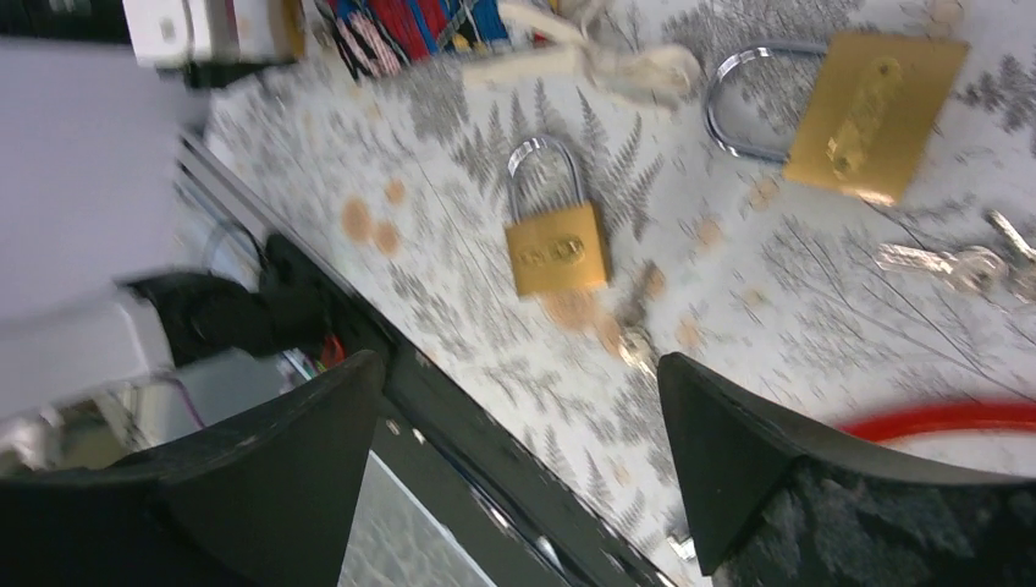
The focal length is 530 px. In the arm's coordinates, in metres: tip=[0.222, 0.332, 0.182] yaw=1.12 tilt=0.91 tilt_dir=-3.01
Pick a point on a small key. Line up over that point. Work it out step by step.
Small key: at (969, 269)
Going straight down, the gripper lands at: (709, 292)
Gap right in the picture ≈ 0.111 m
Gap up in the picture ≈ 0.018 m
Picture right, in the arm's axes = (cos(yaw), sin(yaw)) = (cos(1.12), sin(1.12)) = (0.436, 0.900)
Picture up, in the arm's axes = (-sin(yaw), cos(yaw)) = (-0.900, 0.436)
Move = gap right × picture right + gap up × picture up = 0.111 × (0.436, 0.900) + 0.018 × (-0.900, 0.436) = (0.032, 0.108) m
Target = tip + move = (0.222, 0.332) + (0.032, 0.108) = (0.254, 0.440) m
Distance to move = √(0.032² + 0.108²) = 0.113 m
Lined up to begin with (within 0.02 m)? 0.113 ≥ 0.02, so no
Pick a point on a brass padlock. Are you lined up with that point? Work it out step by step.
Brass padlock: at (555, 239)
Going straight down, the gripper lands at: (709, 292)
Gap right in the picture ≈ -0.089 m
Gap up in the picture ≈ 0.028 m
Picture right, in the arm's axes = (cos(yaw), sin(yaw)) = (cos(1.12), sin(1.12)) = (0.436, 0.900)
Picture up, in the arm's axes = (-sin(yaw), cos(yaw)) = (-0.900, 0.436)
Move = gap right × picture right + gap up × picture up = -0.089 × (0.436, 0.900) + 0.028 × (-0.900, 0.436) = (-0.064, -0.068) m
Target = tip + move = (0.222, 0.332) + (-0.064, -0.068) = (0.158, 0.264) m
Distance to move = √((-0.064)² + (-0.068)²) = 0.093 m
Lined up (within 0.02 m)? 0.093 ≥ 0.02, so no
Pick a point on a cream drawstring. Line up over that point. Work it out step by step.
Cream drawstring: at (645, 78)
Going straight down, the gripper lands at: (709, 292)
Gap right in the picture ≈ -0.037 m
Gap up in the picture ≈ 0.117 m
Picture right, in the arm's axes = (cos(yaw), sin(yaw)) = (cos(1.12), sin(1.12)) = (0.436, 0.900)
Picture up, in the arm's axes = (-sin(yaw), cos(yaw)) = (-0.900, 0.436)
Move = gap right × picture right + gap up × picture up = -0.037 × (0.436, 0.900) + 0.117 × (-0.900, 0.436) = (-0.121, 0.018) m
Target = tip + move = (0.222, 0.332) + (-0.121, 0.018) = (0.101, 0.350) m
Distance to move = √((-0.121)² + 0.018²) = 0.122 m
Lined up to begin with (within 0.02 m)? 0.122 ≥ 0.02, so no
